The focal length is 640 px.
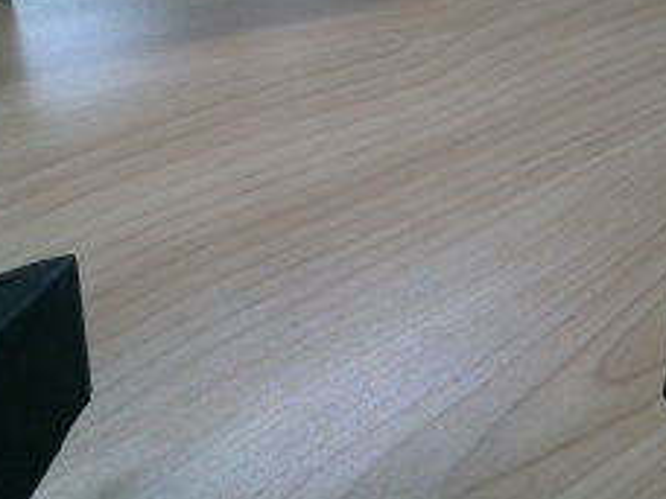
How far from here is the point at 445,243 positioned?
0.615ft

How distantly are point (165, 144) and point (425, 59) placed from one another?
0.111 m

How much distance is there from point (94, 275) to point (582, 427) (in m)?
0.127

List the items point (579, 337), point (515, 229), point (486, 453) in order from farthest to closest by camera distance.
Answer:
point (515, 229)
point (579, 337)
point (486, 453)

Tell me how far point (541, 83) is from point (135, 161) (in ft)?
0.523

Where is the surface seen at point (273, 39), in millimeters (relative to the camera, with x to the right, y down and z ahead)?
(-23, -81, 243)

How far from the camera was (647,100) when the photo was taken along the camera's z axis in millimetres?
254

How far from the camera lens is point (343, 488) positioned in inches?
5.37

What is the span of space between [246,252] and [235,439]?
54mm

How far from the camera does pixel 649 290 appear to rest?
0.187m

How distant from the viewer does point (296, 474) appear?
0.137 metres

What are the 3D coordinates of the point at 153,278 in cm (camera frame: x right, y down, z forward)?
(-4.7, 0.8, 16.5)

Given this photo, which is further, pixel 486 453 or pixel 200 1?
pixel 200 1

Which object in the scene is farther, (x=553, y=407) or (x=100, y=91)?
(x=100, y=91)

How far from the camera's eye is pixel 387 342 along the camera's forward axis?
16.2 centimetres

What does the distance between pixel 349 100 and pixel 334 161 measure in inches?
1.32

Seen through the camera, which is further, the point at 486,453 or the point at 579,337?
the point at 579,337

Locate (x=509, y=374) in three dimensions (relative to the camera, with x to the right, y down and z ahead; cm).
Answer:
(4.4, 3.2, 16.1)

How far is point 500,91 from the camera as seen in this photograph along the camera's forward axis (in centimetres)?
24.3

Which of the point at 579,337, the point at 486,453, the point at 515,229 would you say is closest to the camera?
the point at 486,453

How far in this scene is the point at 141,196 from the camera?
0.182 meters

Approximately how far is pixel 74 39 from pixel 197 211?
95mm

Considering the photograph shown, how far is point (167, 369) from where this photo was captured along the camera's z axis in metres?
0.149
